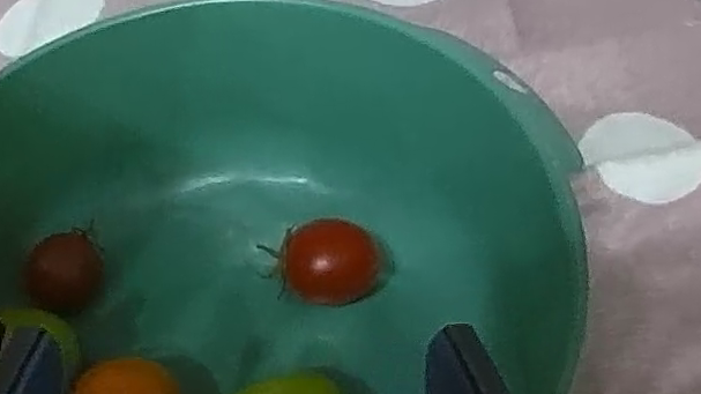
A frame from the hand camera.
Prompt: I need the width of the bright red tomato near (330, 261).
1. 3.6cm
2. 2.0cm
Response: 1

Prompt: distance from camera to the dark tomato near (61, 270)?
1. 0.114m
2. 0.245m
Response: 2

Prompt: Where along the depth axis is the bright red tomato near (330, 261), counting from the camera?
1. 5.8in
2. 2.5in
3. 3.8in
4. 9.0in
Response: 4

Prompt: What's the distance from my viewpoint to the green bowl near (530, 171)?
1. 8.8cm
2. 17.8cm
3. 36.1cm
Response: 2

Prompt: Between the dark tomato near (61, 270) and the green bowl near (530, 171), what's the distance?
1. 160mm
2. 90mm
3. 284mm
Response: 1

